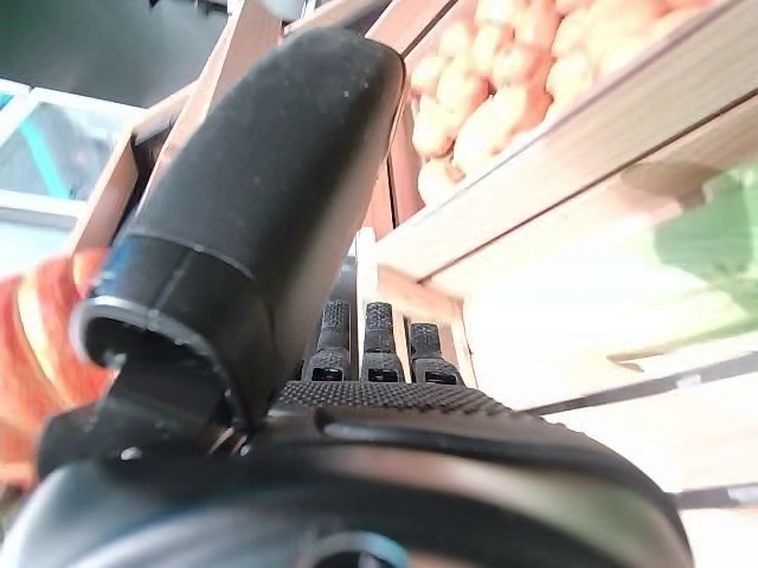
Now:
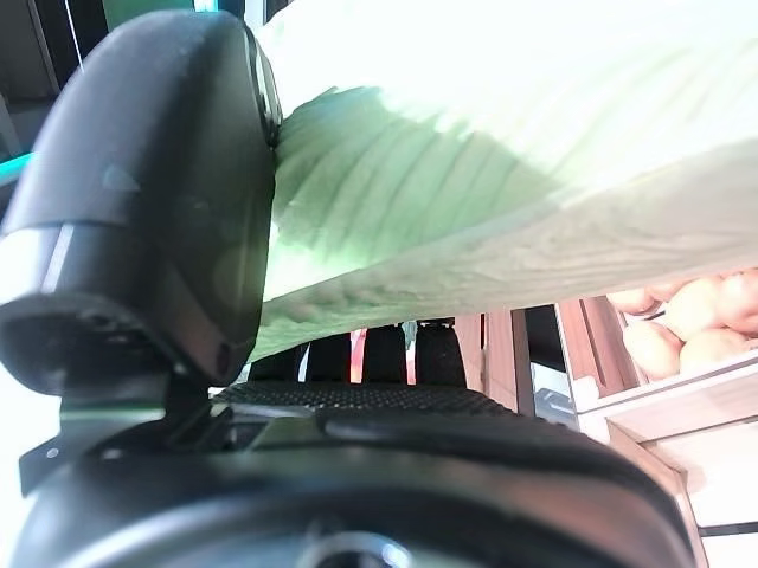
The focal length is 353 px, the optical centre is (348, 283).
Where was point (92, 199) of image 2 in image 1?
moved
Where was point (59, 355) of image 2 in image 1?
on the gripper
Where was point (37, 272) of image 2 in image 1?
moved
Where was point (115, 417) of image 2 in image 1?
moved
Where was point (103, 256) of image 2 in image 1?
moved
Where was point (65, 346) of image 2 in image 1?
on the gripper
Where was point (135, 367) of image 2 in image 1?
on the gripper
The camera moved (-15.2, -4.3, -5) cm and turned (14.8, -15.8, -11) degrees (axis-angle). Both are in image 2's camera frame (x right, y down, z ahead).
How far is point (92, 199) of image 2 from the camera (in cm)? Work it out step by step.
In image 1: it moved, so can't triangulate
Depth ≈ 4.9 cm
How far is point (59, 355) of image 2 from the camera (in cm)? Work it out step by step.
In image 1: it moves with the camera, so can't triangulate
Depth ≈ 5.1 cm
